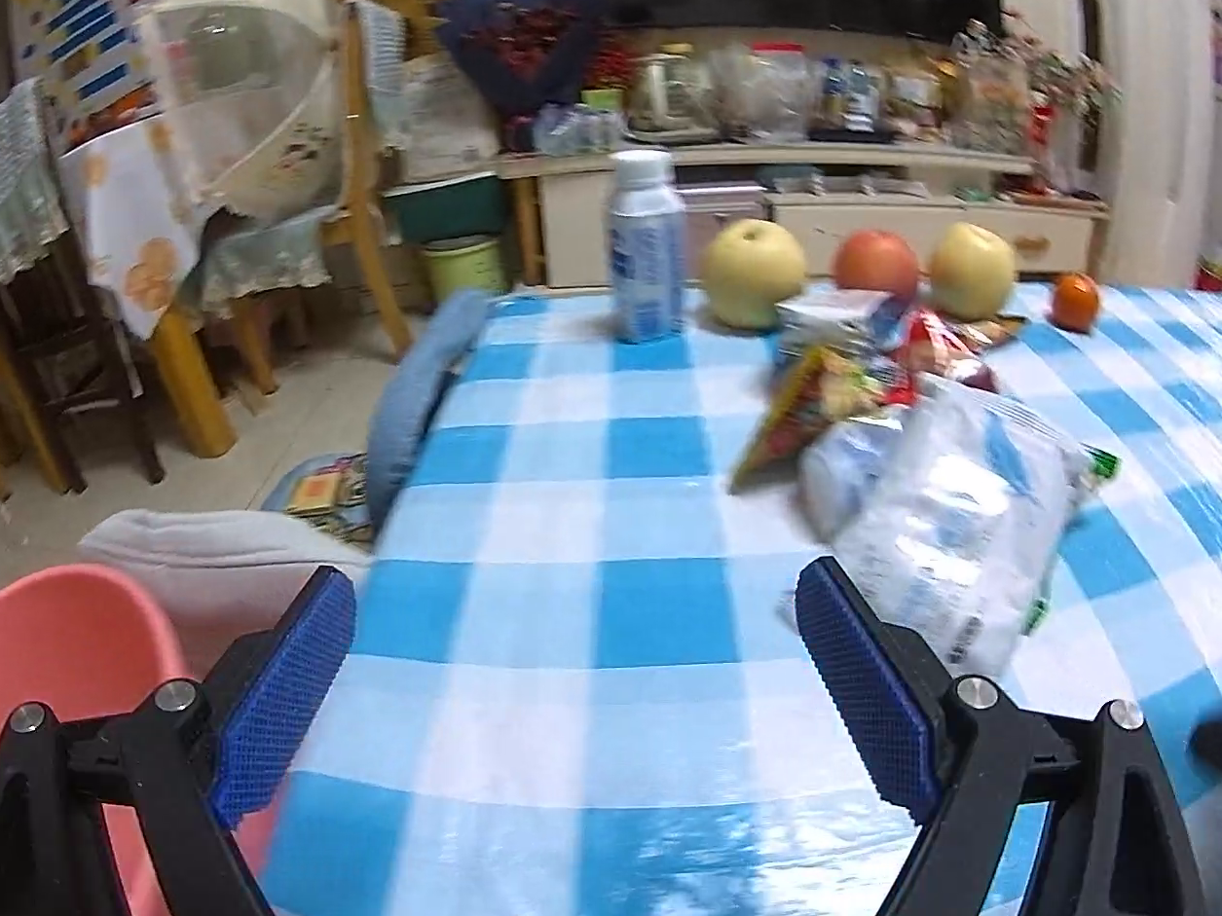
Suppose the red apple and the white bottle near (647,243) switched positions. On which side of the white bottle near (647,243) would the red apple then be, left or right?
left
If motion from the small orange near (1075,301)'s position to the triangular snack wrapper's position continued one more equal step, would it end up to the left or right of the triangular snack wrapper?
left
If this photo were rotated 90 degrees counterclockwise, would the small orange near (1075,301) be above or below the white bottle near (647,243)?
above
Turn the image a quarter turn counterclockwise. Which of the yellow pear or the white plastic pouch would then be further right?
the white plastic pouch
If the white plastic pouch tows the yellow pear behind it, which way is the pair heading in the image, right or left?
right
If the camera rolled a full turn around its lens axis, which side of the image would the white plastic pouch be on, right or left?
right
